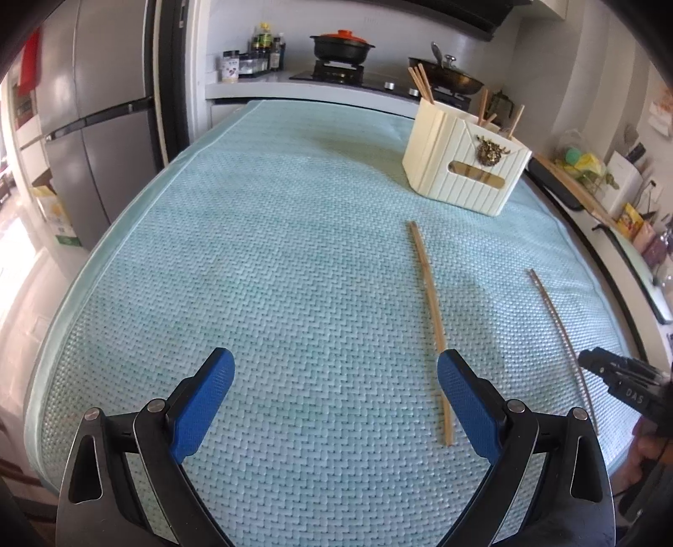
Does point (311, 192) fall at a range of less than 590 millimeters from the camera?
Yep
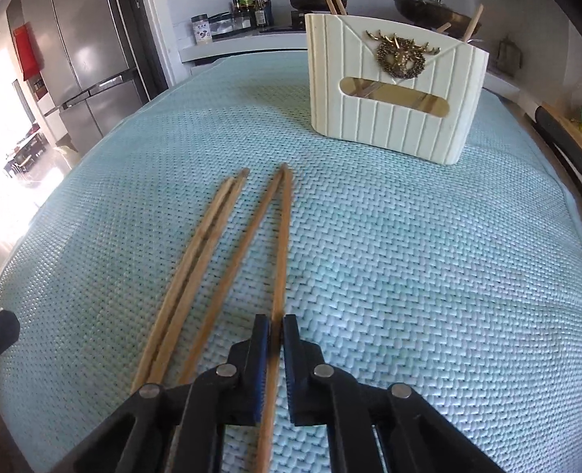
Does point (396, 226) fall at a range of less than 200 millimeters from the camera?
Yep
